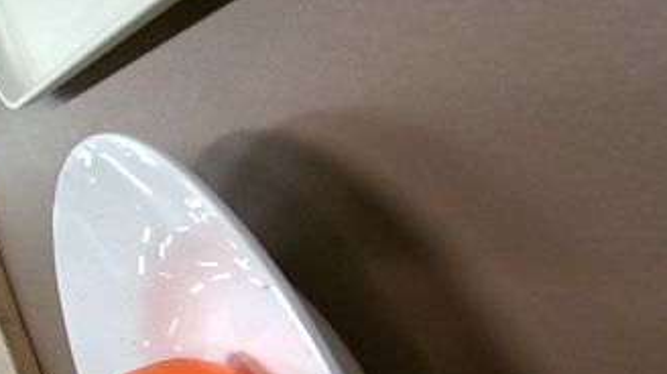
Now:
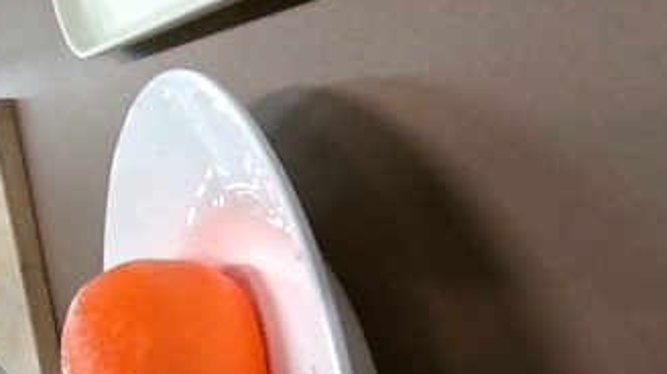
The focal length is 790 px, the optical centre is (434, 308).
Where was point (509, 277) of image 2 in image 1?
[407, 243]
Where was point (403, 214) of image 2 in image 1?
[312, 203]
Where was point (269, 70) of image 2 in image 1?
[181, 96]
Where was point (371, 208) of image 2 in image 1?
[285, 203]
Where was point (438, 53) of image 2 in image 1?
[312, 47]
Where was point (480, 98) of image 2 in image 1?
[354, 82]
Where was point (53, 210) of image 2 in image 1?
[20, 262]
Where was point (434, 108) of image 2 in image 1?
[318, 99]
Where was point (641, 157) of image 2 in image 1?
[489, 110]
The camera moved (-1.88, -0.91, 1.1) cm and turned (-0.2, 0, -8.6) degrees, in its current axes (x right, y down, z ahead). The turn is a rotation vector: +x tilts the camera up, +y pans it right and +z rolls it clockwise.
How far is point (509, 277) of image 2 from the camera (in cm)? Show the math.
Match in image 1: (407, 243)
Lens distortion: small
Without the rotation = (407, 243) rotated by (0.2, 0, 8.6) degrees = (417, 237)
Parallax in x = 417 − 509 = -92 px
Pixels from centre = 417 − 434 = -17 px
Depth = (focal length × move right − pixels from centre × move ahead) ÷ parallax = (790 × (-1.88) − (-17) × 1.1) ÷ (-92) = (-1485.2 − (-18.7)) ÷ (-92) = -1466.5 ÷ (-92) = 15.9 cm
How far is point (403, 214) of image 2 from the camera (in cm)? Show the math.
Match in image 1: (312, 203)
Lens distortion: small
Without the rotation = (312, 203) rotated by (0.2, 0, 8.6) degrees = (329, 183)
Parallax in x = 329 − 403 = -74 px
Pixels from centre = 329 − 434 = -105 px
Depth = (focal length × move right − pixels from centre × move ahead) ÷ parallax = (790 × (-1.88) − (-105) × 1.1) ÷ (-74) = (-1485.2 − (-115.5)) ÷ (-74) = -1369.7 ÷ (-74) = 18.5 cm
